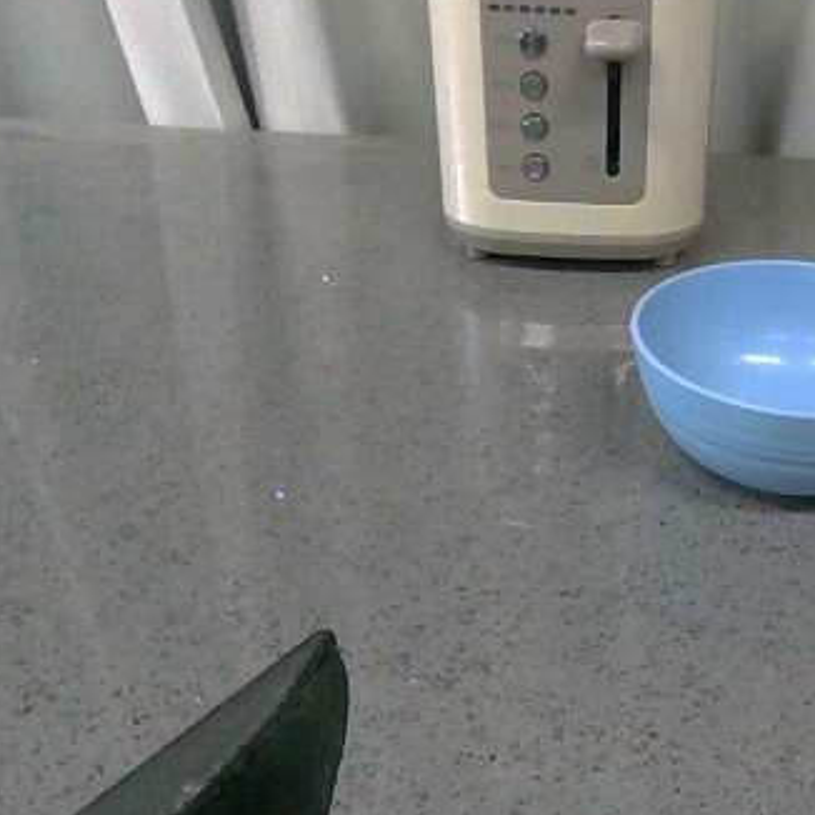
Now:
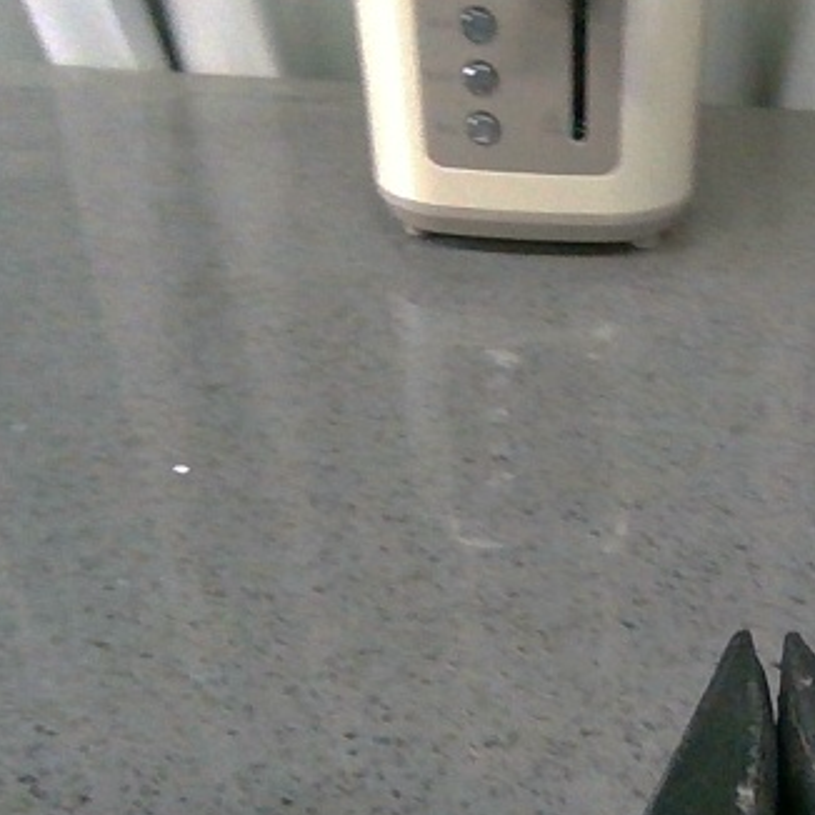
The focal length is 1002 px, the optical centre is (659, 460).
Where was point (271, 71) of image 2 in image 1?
[340, 129]
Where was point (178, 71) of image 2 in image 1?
[260, 129]
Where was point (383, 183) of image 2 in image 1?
[452, 213]
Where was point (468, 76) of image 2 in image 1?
[525, 126]
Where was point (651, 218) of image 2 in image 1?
[671, 240]
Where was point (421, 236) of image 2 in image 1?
[480, 256]
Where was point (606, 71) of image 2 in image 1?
[635, 121]
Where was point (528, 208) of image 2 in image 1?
[571, 232]
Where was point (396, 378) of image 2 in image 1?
[470, 360]
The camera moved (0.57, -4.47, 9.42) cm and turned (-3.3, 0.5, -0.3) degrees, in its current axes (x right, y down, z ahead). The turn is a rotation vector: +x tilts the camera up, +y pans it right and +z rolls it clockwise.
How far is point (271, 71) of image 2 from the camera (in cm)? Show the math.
Same point in image 1: (340, 129)
Lens distortion: small
Without the rotation = (340, 129) rotated by (3.3, -0.5, 0.3) degrees = (325, 61)
Disparity in x = 325 - 271 = 54 px
Pixels from centre = 325 - 659 = -334 px
Depth = (focal length * move right - pixels from centre * move ahead) / disparity = (1002 * 0.57 - (-334) * 9.42) / 54 = (571.14 - (-3146.28)) / 54 = 3717.42 / 54 = 68.8 cm
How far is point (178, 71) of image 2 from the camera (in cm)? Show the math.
Same point in image 1: (260, 129)
Lens distortion: small
Without the rotation = (260, 129) rotated by (3.3, -0.5, 0.3) degrees = (243, 60)
Disparity in x = 243 - 178 = 65 px
Pixels from centre = 243 - 659 = -416 px
Depth = (focal length * move right - pixels from centre * move ahead) / disparity = (1002 * 0.57 - (-416) * 9.42) / 65 = (571.14 - (-3918.72)) / 65 = 4489.86 / 65 = 69.1 cm
